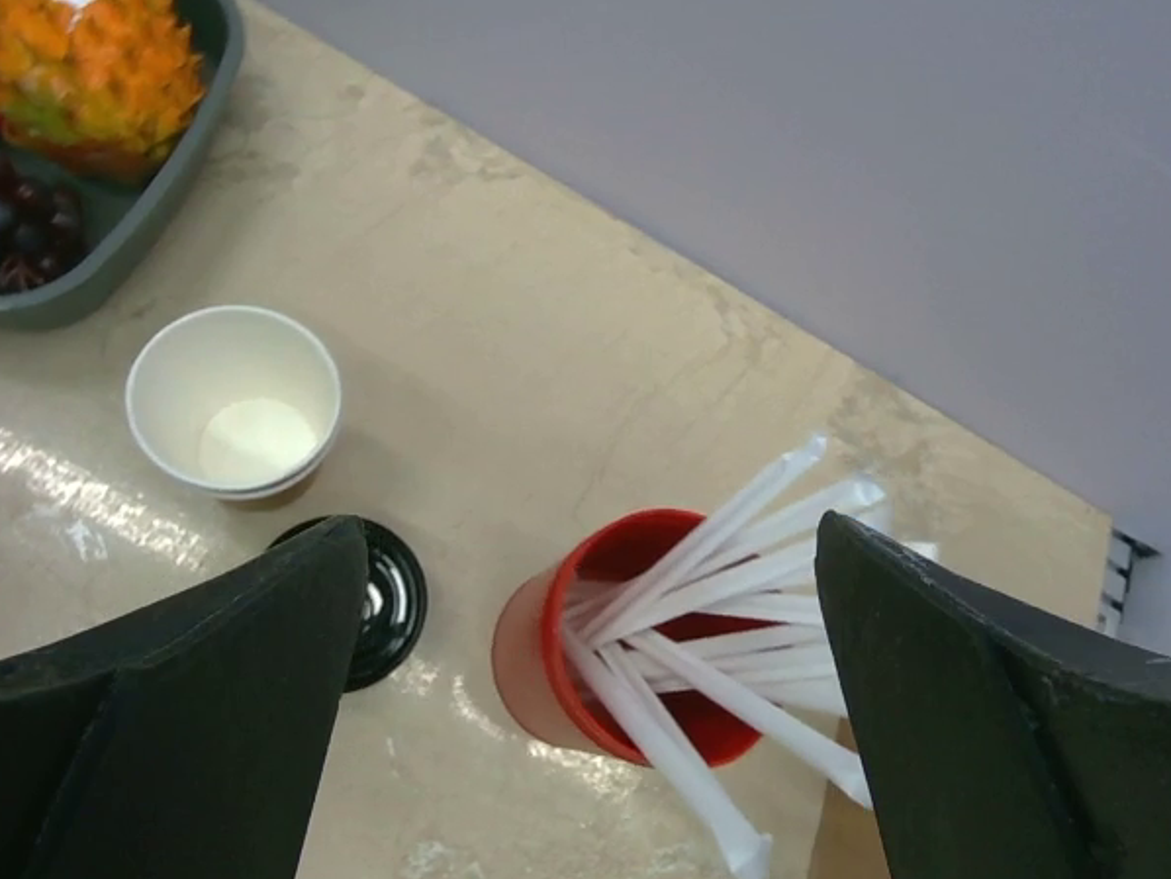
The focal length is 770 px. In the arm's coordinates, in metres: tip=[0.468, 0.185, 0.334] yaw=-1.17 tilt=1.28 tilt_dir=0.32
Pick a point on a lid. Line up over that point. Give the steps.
Lid: pixel (396, 598)
Spot straight below the gripper: (437, 677)
Gap right in the picture ~ -0.027 m
Gap up in the picture ~ 0.036 m
Picture right, in the arm's axes = (cos(yaw), sin(yaw)) = (cos(-1.17), sin(-1.17)) = (0.390, -0.921)
Picture up, in the arm's axes = (-sin(yaw), cos(yaw)) = (0.921, 0.390)
Move = gap right * picture right + gap up * picture up = -0.027 * (0.390, -0.921) + 0.036 * (0.921, 0.390) = (0.023, 0.039) m
New position = tip + move = (0.468, 0.185) + (0.023, 0.039) = (0.491, 0.224) m
Length of the move = sqrt(0.023**2 + 0.039**2) = 0.045 m
Lined up before the move (within 0.02 m)? 0.045 >= 0.02, so no
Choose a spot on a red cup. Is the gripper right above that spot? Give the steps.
Red cup: pixel (557, 701)
Spot straight below the gripper: (437, 677)
Gap right in the picture ~ 0.041 m
Gap up in the picture ~ -0.018 m
Picture right, in the arm's axes = (cos(yaw), sin(yaw)) = (cos(-1.17), sin(-1.17)) = (0.390, -0.921)
Picture up, in the arm's axes = (-sin(yaw), cos(yaw)) = (0.921, 0.390)
Move = gap right * picture right + gap up * picture up = 0.041 * (0.390, -0.921) + (-0.018) * (0.921, 0.390) = (-0.001, -0.045) m
New position = tip + move = (0.468, 0.185) + (-0.001, -0.045) = (0.467, 0.140) m
Length of the move = sqrt((-0.001)**2 + (-0.045)**2) = 0.045 m
Lined up (within 0.02 m)? 0.045 >= 0.02, so no
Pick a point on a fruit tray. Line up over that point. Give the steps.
Fruit tray: pixel (69, 300)
Spot straight below the gripper: (437, 677)
Gap right in the picture ~ -0.208 m
Gap up in the picture ~ 0.174 m
Picture right, in the arm's axes = (cos(yaw), sin(yaw)) = (cos(-1.17), sin(-1.17)) = (0.390, -0.921)
Picture up, in the arm's axes = (-sin(yaw), cos(yaw)) = (0.921, 0.390)
Move = gap right * picture right + gap up * picture up = -0.208 * (0.390, -0.921) + 0.174 * (0.921, 0.390) = (0.079, 0.259) m
New position = tip + move = (0.468, 0.185) + (0.079, 0.259) = (0.547, 0.444) m
Length of the move = sqrt(0.079**2 + 0.259**2) = 0.271 m
Lined up before the move (within 0.02 m)? 0.271 >= 0.02, so no
